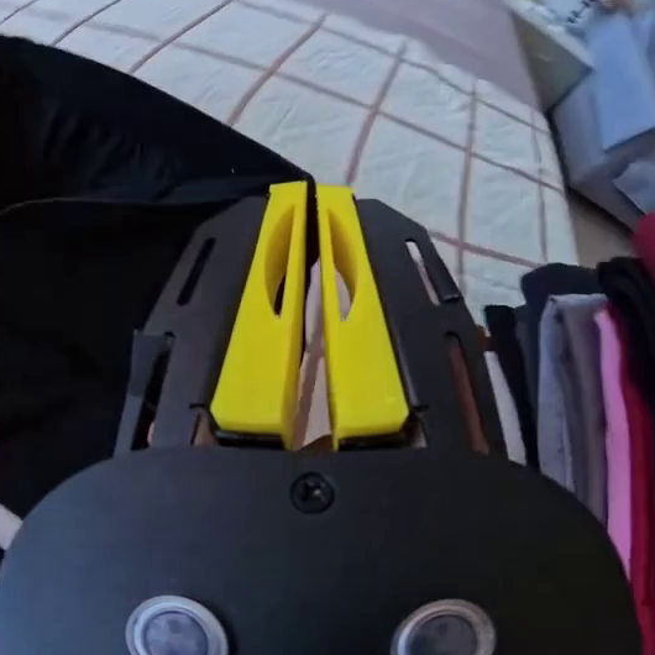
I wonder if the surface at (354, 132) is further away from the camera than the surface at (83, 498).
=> yes
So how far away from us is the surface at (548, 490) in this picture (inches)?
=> Its depth is about 2.1 inches.
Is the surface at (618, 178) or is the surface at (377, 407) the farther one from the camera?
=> The surface at (618, 178) is farther.
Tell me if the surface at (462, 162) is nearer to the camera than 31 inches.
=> yes
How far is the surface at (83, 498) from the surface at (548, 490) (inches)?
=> Around 3.1 inches.
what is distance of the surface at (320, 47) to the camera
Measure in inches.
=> 19.6 inches, roughly.
